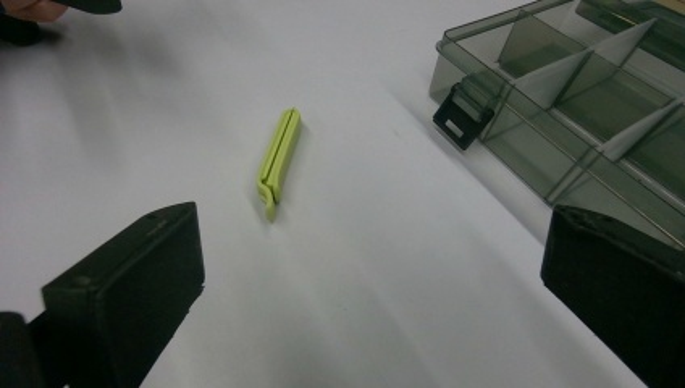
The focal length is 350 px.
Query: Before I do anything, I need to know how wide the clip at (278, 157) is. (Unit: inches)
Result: Roughly 0.5 in.
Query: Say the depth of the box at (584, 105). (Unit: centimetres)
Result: Approximately 20.1 cm.
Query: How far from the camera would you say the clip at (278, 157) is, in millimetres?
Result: Its depth is about 173 mm.
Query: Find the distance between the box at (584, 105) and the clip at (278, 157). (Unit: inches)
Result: Close to 6.9 in.
